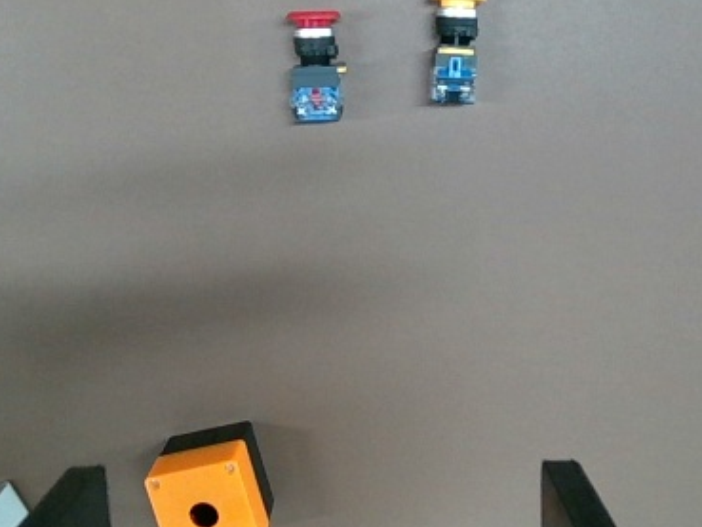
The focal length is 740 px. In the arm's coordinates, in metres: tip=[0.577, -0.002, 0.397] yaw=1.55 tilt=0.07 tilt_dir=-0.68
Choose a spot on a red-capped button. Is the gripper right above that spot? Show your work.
Red-capped button: pixel (312, 16)
Where the gripper would land: (377, 196)
Offset right in the picture: about -0.041 m
Offset up in the picture: about 0.131 m
Picture right, in the arm's axes = (cos(yaw), sin(yaw)) = (cos(1.55), sin(1.55)) = (0.021, 1.000)
Picture up, in the arm's axes = (-sin(yaw), cos(yaw)) = (-1.000, 0.021)
Move = offset right * picture right + offset up * picture up = -0.041 * (0.021, 1.000) + 0.131 * (-1.000, 0.021) = (-0.132, -0.038) m
Goal = tip + move = (0.577, -0.002) + (-0.132, -0.038) = (0.445, -0.040) m
Distance to move = sqrt((-0.132)^2 + (-0.038)^2) = 0.137 m
Lined up (within 0.02 m)? 0.137 >= 0.02, so no
